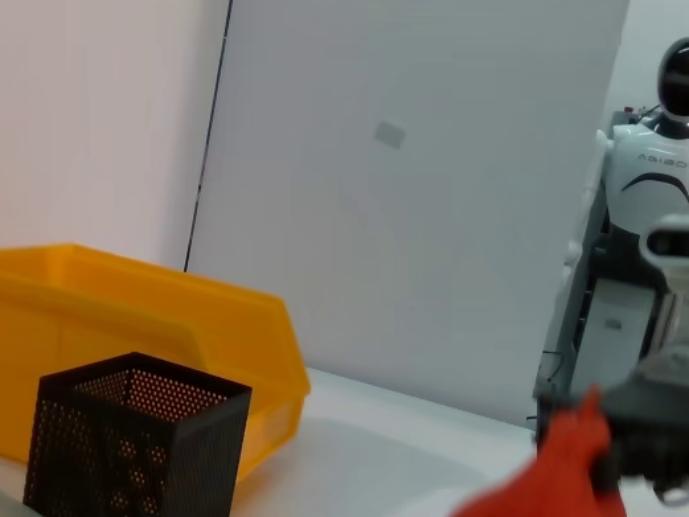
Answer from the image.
Work out whether the spot at pixel 614,344 or the spot at pixel 438,58 is the more distant one. Answer in JSON. Answer: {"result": "spot at pixel 614,344"}
For the spot at pixel 673,177 and the spot at pixel 456,385, whose distance to the camera is larger? Answer in JSON. Answer: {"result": "spot at pixel 673,177"}
Is it the case that the spot at pixel 680,15 is closer to the camera than the spot at pixel 48,361? Answer in JSON. Answer: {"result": false}
